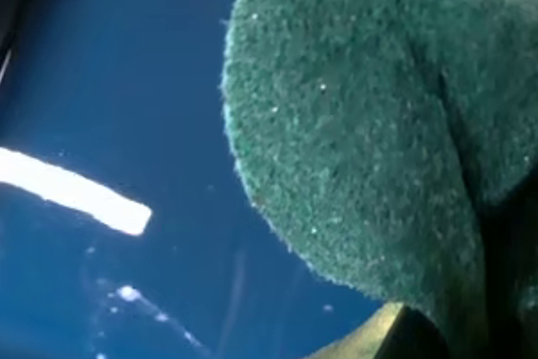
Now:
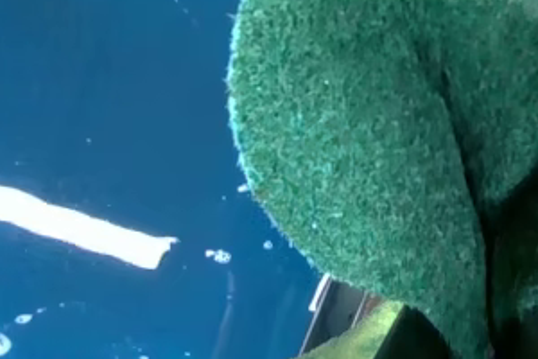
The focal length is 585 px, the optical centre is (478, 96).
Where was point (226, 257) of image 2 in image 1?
hidden
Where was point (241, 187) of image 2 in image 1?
hidden
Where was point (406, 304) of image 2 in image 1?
on the gripper
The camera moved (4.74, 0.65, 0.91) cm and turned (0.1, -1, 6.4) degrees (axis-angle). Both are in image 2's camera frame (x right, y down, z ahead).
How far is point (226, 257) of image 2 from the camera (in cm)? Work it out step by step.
Same point in image 1: hidden, so can't triangulate
Depth by eye ≈ 22.9 cm
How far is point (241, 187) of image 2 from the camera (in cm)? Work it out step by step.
Same point in image 1: hidden, so can't triangulate
Depth by eye ≈ 22.3 cm
